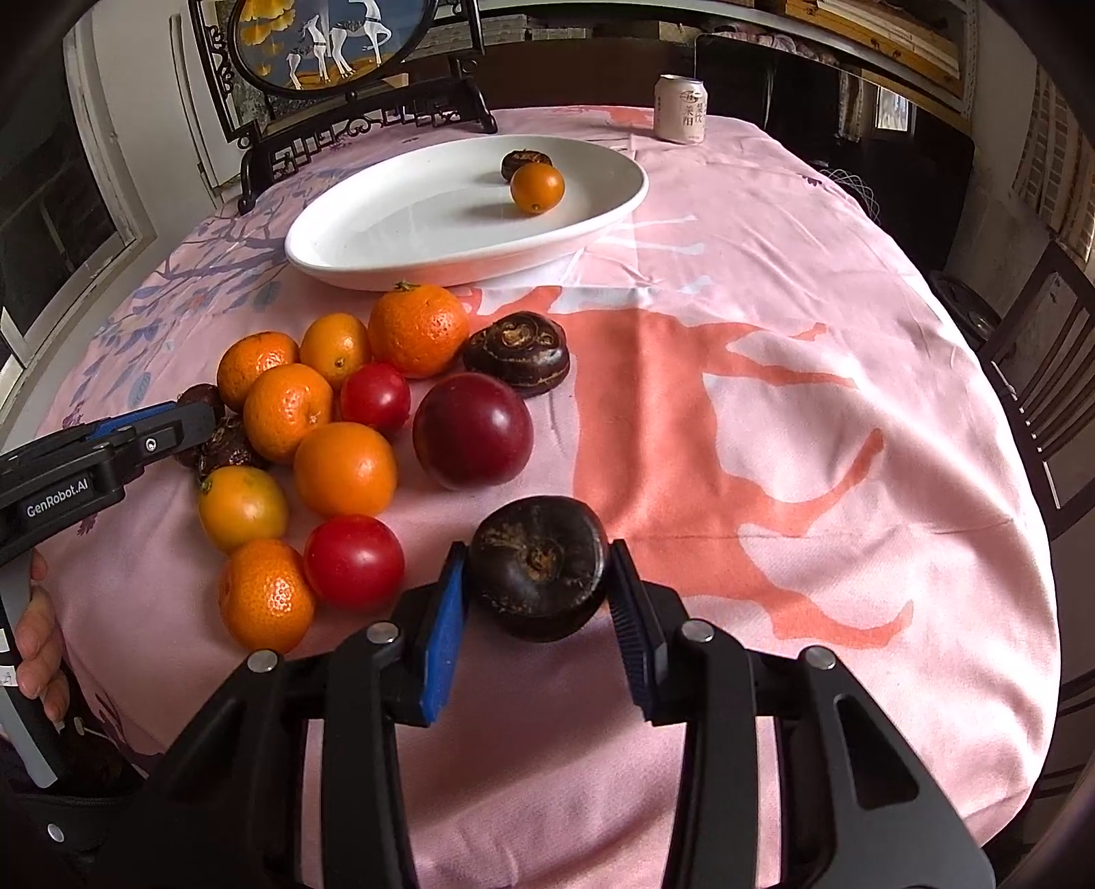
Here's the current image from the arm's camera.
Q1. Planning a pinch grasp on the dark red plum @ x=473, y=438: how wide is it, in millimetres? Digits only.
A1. 40

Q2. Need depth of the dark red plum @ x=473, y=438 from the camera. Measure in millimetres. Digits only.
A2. 126

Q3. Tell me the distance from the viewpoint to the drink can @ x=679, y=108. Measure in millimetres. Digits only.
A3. 353

